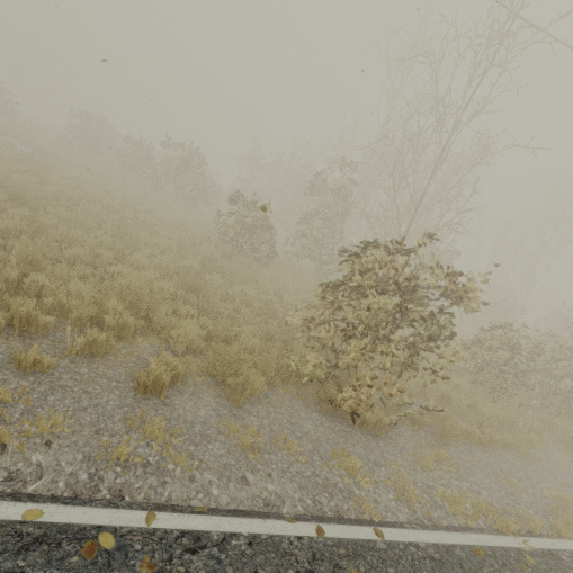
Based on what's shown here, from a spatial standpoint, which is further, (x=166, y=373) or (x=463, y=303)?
(x=463, y=303)

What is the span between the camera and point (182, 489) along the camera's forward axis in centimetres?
353

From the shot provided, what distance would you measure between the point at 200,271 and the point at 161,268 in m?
1.72

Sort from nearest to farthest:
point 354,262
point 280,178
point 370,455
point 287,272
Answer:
point 370,455 < point 354,262 < point 287,272 < point 280,178

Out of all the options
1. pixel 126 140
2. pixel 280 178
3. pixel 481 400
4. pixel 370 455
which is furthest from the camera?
pixel 280 178

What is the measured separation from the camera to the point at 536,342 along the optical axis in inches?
408

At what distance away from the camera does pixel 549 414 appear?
36.9 ft

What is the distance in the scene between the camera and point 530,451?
8540 mm

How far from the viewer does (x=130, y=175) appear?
2248cm

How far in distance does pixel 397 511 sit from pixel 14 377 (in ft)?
16.6

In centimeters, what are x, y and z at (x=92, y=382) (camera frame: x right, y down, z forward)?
(-254, 125, 446)

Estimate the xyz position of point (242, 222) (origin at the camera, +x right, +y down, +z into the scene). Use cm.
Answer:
(-168, -236, 1344)

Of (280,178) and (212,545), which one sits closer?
(212,545)

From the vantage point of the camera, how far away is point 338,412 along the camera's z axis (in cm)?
643

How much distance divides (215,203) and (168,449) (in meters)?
24.4

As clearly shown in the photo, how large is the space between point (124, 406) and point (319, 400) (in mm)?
3326

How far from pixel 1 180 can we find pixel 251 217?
779cm

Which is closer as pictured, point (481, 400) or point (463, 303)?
point (463, 303)

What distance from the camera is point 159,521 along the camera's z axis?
2.99 metres

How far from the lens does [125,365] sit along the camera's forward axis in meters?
5.09

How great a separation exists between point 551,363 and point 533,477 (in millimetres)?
5621

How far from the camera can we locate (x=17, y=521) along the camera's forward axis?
249 centimetres

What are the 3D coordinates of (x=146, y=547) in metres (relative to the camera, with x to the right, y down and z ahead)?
(-1.13, 2.12, 2.73)
